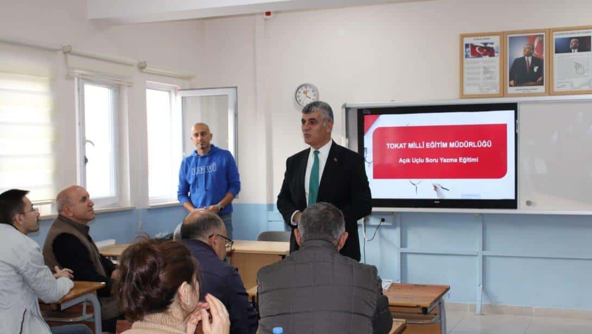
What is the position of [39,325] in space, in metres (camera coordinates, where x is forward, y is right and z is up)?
(3.03, -1.26, -0.78)

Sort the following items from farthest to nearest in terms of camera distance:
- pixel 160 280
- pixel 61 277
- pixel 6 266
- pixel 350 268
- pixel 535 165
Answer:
1. pixel 535 165
2. pixel 61 277
3. pixel 6 266
4. pixel 350 268
5. pixel 160 280

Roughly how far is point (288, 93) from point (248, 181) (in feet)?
3.62

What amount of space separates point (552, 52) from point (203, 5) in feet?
10.8

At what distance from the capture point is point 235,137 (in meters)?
6.80

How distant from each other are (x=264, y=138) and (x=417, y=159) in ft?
5.82

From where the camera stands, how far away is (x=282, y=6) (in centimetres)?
515

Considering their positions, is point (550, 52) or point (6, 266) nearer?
point (6, 266)

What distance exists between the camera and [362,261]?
251 inches

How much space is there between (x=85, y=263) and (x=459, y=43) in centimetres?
422

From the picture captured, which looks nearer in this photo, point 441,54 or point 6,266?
point 6,266

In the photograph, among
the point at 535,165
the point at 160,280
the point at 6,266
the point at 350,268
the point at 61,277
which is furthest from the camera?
the point at 535,165

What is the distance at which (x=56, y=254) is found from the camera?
149 inches

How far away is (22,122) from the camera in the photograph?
493 centimetres

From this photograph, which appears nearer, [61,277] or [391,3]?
[61,277]

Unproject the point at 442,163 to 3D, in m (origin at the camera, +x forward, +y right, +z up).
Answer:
(6.12, 1.45, 0.03)

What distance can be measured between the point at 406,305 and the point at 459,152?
317cm

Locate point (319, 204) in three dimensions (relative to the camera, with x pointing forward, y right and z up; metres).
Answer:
(2.49, 0.10, -0.15)

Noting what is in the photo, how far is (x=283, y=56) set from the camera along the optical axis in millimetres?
6957

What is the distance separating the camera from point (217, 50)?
7.29 metres

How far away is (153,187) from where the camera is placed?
680cm

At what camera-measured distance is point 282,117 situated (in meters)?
7.00

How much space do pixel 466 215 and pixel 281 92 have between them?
2414 mm
